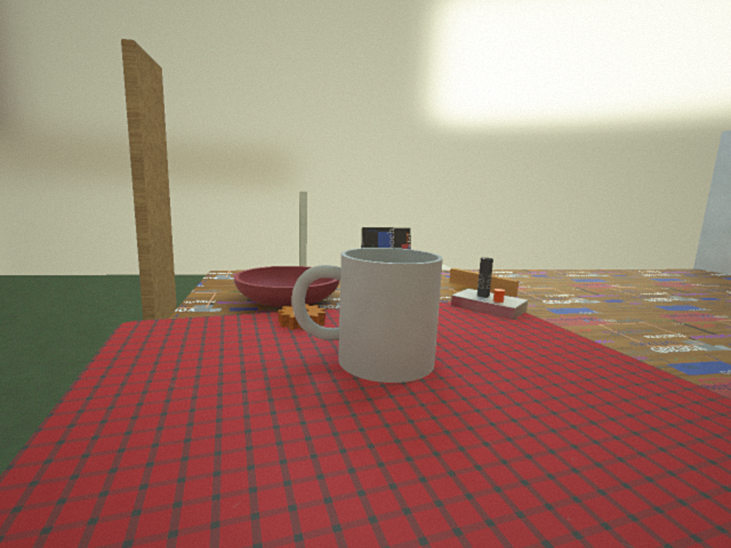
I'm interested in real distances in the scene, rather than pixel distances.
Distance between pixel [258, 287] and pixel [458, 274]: 30.6 cm
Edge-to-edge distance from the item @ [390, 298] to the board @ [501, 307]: 14.4 cm
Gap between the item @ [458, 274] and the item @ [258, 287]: 19.2 cm
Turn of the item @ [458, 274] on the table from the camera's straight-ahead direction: 43°
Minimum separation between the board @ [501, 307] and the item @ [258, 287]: 13.4 cm
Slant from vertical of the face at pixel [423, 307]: 0°
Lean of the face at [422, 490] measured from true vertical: 90°
